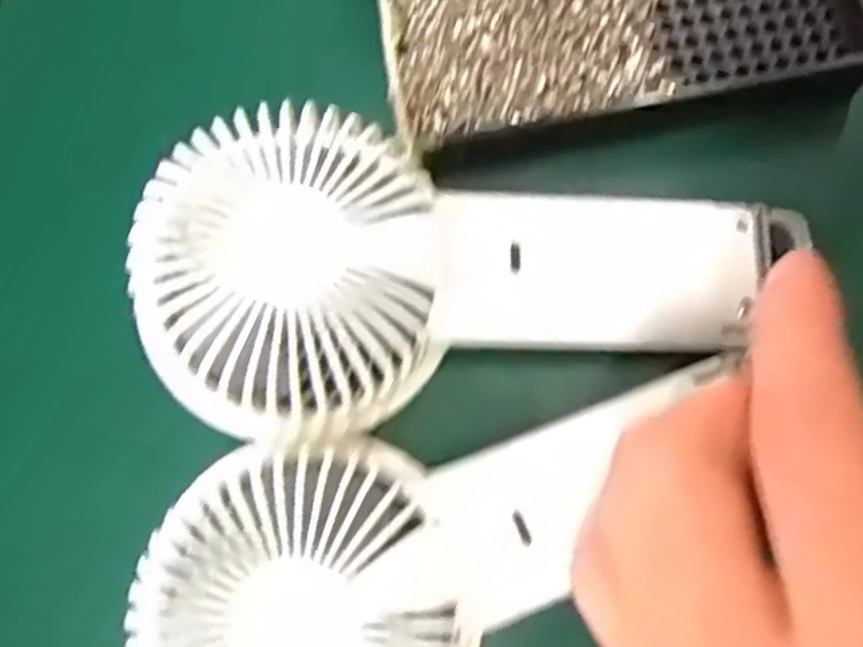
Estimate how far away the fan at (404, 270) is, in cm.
22.3
